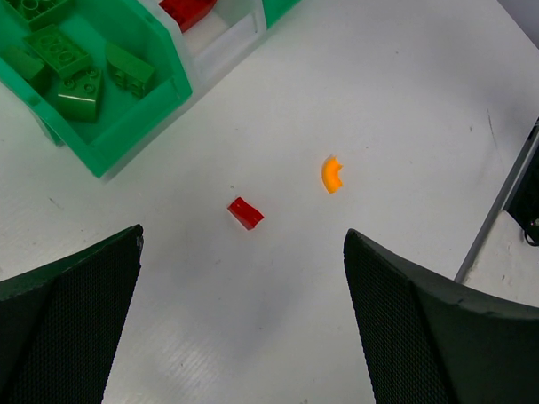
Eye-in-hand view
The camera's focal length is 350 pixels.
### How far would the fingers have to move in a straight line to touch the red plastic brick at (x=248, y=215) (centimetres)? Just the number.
19.5

